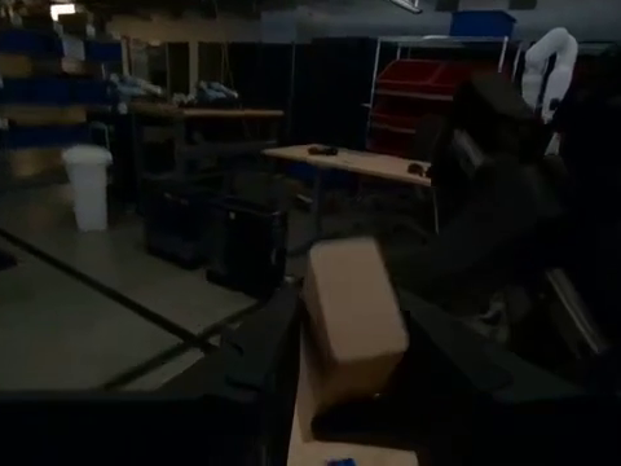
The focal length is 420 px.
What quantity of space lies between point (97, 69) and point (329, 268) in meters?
5.134

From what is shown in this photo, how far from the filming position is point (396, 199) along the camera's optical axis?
3930 mm

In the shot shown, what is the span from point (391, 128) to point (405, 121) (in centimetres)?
14.4

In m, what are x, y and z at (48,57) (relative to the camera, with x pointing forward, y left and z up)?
(4.115, 2.597, 1.739)

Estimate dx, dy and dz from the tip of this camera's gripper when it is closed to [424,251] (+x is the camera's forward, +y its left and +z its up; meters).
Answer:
(0.018, -0.025, 0.014)

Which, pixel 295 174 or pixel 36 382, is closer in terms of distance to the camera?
pixel 36 382

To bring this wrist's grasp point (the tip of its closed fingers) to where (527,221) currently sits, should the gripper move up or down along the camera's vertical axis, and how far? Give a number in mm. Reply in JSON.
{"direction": "up", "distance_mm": 23}

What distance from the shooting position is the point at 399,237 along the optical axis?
144.15 inches

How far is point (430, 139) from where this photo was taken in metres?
3.497

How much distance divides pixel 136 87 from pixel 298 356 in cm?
409.3

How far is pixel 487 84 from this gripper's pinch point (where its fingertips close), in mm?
101

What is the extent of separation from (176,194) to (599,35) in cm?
383.0

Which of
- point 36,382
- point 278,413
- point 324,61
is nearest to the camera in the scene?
point 278,413

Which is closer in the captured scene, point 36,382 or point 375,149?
point 36,382

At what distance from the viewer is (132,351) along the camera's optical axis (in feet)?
6.563

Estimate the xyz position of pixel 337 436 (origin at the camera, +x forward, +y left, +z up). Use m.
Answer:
(0.104, -0.007, -0.051)

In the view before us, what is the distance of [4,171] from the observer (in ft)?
13.299

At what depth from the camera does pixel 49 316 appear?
221.9cm

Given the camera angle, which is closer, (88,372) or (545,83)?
(88,372)

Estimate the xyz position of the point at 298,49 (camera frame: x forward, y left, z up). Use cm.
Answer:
(448.8, 13.1, 196.2)

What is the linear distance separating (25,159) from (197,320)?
3.120 meters

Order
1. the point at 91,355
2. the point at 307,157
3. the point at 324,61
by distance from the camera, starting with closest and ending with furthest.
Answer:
1. the point at 91,355
2. the point at 307,157
3. the point at 324,61

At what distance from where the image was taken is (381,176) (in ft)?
9.057

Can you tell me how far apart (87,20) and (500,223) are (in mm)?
5296

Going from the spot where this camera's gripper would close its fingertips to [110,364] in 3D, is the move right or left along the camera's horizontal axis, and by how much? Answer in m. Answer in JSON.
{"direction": "left", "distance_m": 0.922}

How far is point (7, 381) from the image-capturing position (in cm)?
172.7

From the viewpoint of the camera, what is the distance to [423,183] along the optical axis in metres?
2.640
